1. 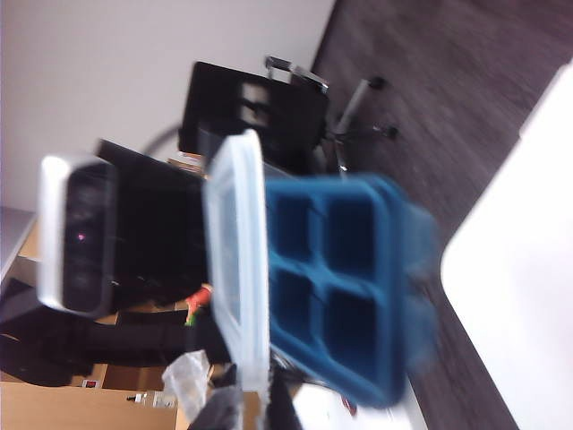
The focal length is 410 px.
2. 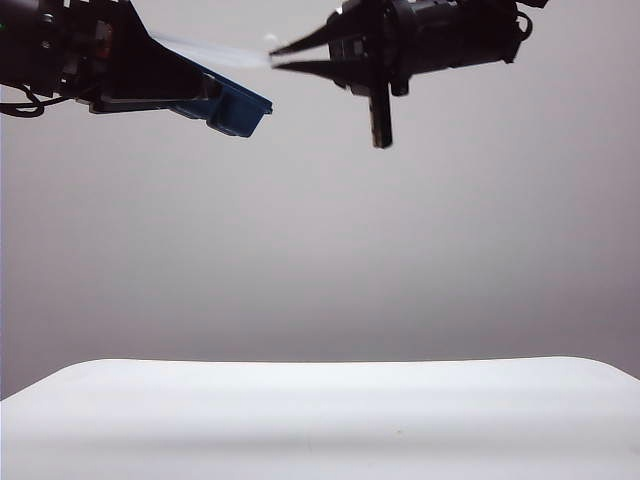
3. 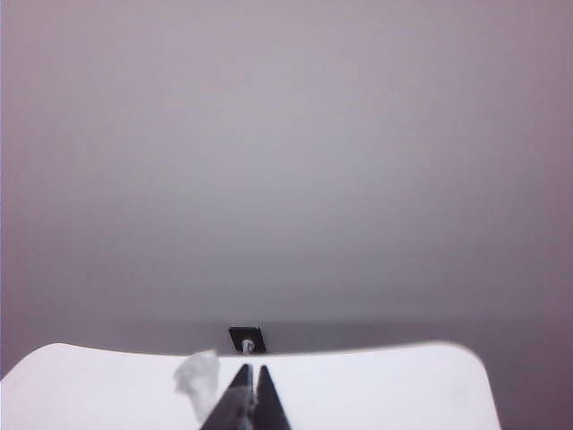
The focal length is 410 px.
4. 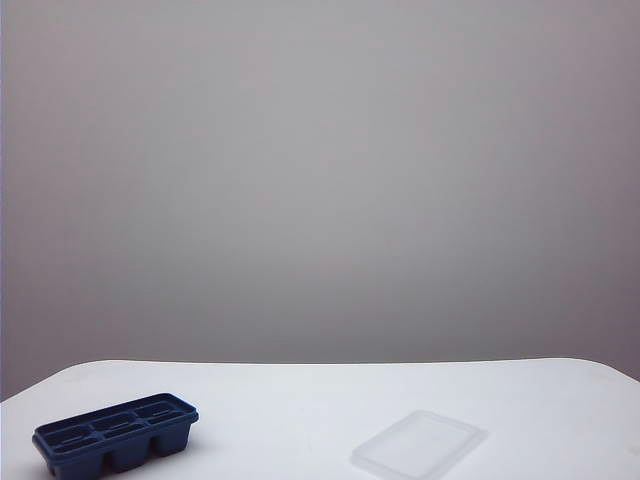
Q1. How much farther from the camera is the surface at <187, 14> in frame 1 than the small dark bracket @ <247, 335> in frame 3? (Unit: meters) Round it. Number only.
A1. 1.9

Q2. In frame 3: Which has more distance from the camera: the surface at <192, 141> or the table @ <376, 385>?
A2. surface at <192, 141>

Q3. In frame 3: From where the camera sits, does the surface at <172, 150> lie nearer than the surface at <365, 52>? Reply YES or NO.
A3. NO

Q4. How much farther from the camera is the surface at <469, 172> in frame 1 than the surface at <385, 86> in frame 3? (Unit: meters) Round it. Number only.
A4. 0.8

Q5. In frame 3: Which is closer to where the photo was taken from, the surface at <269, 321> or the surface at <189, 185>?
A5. surface at <189, 185>

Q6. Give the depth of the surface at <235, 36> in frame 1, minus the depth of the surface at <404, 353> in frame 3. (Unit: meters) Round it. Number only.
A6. 2.5

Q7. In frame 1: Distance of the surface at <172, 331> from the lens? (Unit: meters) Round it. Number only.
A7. 0.5

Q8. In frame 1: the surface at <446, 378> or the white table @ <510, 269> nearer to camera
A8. white table @ <510, 269>

